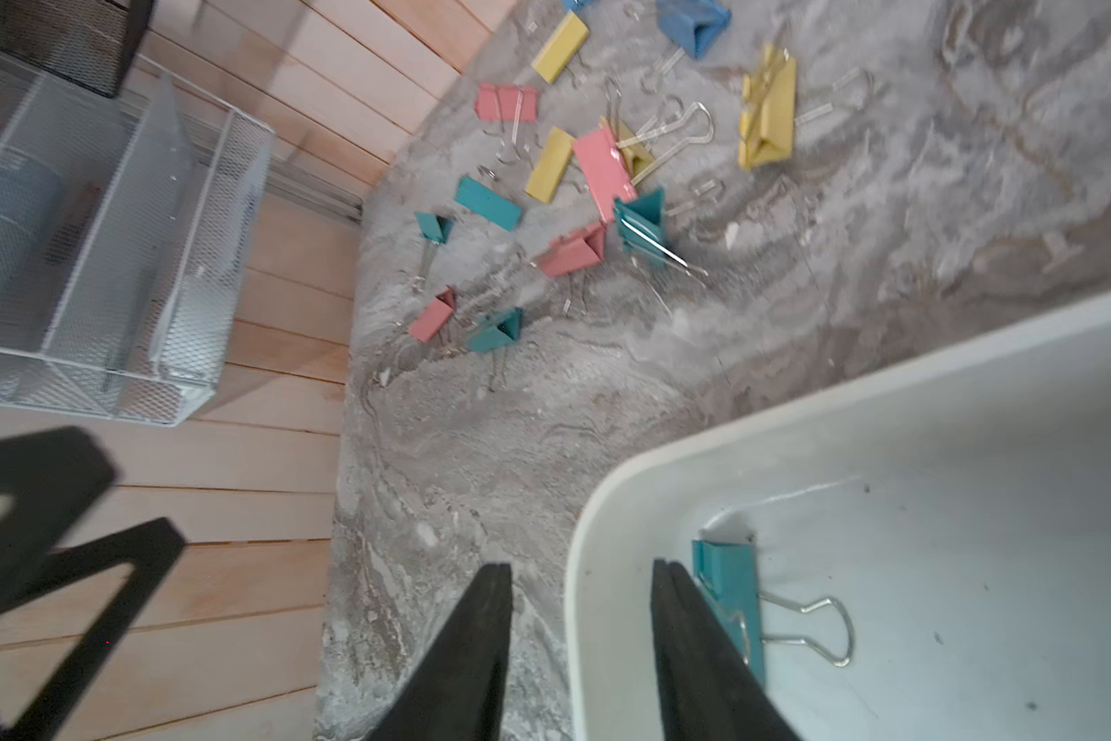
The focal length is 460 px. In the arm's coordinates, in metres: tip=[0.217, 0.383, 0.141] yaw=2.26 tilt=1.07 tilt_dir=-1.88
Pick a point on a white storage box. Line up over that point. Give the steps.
White storage box: at (1020, 493)
Going straight down, the gripper lands at: (814, 553)
Offset right in the image: about 0.064 m
Offset up in the image: about 0.019 m
Image right, in the arm's axes = (cos(yaw), sin(yaw)) = (cos(2.26), sin(2.26)) = (-0.636, 0.772)
Image up, in the arm's axes = (-sin(yaw), cos(yaw)) = (-0.772, -0.636)
Move = offset right * image right + offset up * image up = 0.064 * (-0.636, 0.772) + 0.019 * (-0.772, -0.636) = (-0.055, 0.037) m
Goal = tip + move = (0.217, 0.383) + (-0.055, 0.037) = (0.162, 0.420) m
Distance to move = sqrt((-0.055)^2 + 0.037^2) = 0.066 m
Lined up already (within 0.02 m)? 0.066 >= 0.02, so no
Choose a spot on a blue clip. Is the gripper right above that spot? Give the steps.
Blue clip: at (690, 16)
Going straight down, the gripper lands at: (814, 553)
Offset right in the image: about -0.024 m
Offset up in the image: about 0.283 m
Image right, in the arm's axes = (cos(yaw), sin(yaw)) = (cos(2.26), sin(2.26)) = (-0.636, 0.772)
Image up, in the arm's axes = (-sin(yaw), cos(yaw)) = (-0.772, -0.636)
Move = offset right * image right + offset up * image up = -0.024 * (-0.636, 0.772) + 0.283 * (-0.772, -0.636) = (-0.203, -0.199) m
Goal = tip + move = (0.217, 0.383) + (-0.203, -0.199) = (0.014, 0.184) m
Distance to move = sqrt((-0.203)^2 + (-0.199)^2) = 0.284 m
Lined up (within 0.02 m)? 0.284 >= 0.02, so no
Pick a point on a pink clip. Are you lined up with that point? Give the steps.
Pink clip: at (439, 310)
Going straight down, the gripper lands at: (814, 553)
Offset right in the image: about -0.305 m
Offset up in the image: about 0.176 m
Image right, in the arm's axes = (cos(yaw), sin(yaw)) = (cos(2.26), sin(2.26)) = (-0.636, 0.772)
Image up, in the arm's axes = (-sin(yaw), cos(yaw)) = (-0.772, -0.636)
Move = offset right * image right + offset up * image up = -0.305 * (-0.636, 0.772) + 0.176 * (-0.772, -0.636) = (0.058, -0.347) m
Goal = tip + move = (0.217, 0.383) + (0.058, -0.347) = (0.275, 0.036) m
Distance to move = sqrt(0.058^2 + (-0.347)^2) = 0.352 m
Lined up (within 0.02 m)? 0.352 >= 0.02, so no
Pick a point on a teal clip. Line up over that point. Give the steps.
Teal clip: at (476, 196)
Going straight down, the gripper lands at: (814, 553)
Offset right in the image: about -0.216 m
Offset up in the image: about 0.239 m
Image right, in the arm's axes = (cos(yaw), sin(yaw)) = (cos(2.26), sin(2.26)) = (-0.636, 0.772)
Image up, in the arm's axes = (-sin(yaw), cos(yaw)) = (-0.772, -0.636)
Move = offset right * image right + offset up * image up = -0.216 * (-0.636, 0.772) + 0.239 * (-0.772, -0.636) = (-0.047, -0.319) m
Goal = tip + move = (0.217, 0.383) + (-0.047, -0.319) = (0.170, 0.064) m
Distance to move = sqrt((-0.047)^2 + (-0.319)^2) = 0.322 m
Lined up already (within 0.02 m)? 0.322 >= 0.02, so no
